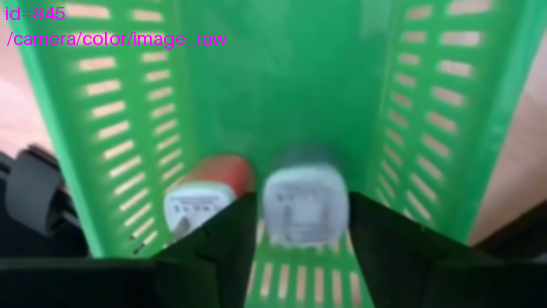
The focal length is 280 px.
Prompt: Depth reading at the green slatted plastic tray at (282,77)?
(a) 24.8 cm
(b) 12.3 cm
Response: b

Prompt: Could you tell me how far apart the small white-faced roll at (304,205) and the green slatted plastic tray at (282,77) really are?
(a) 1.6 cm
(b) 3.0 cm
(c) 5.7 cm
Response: c

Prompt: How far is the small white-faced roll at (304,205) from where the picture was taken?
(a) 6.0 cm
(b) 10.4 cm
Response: b

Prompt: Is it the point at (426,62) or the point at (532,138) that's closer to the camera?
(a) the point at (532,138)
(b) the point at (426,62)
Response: b

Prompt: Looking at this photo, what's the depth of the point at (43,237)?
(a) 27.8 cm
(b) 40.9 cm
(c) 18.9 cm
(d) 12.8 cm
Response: c

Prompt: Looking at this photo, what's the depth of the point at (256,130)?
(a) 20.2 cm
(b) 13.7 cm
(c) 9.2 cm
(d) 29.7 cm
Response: b

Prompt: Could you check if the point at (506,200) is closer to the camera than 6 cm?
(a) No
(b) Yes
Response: a

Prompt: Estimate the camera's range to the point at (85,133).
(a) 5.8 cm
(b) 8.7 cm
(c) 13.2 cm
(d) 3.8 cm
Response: b

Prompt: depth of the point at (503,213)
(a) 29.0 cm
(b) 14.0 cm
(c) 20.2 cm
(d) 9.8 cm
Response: b

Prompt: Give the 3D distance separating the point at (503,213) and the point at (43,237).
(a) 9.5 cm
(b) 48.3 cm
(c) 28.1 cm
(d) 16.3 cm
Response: c

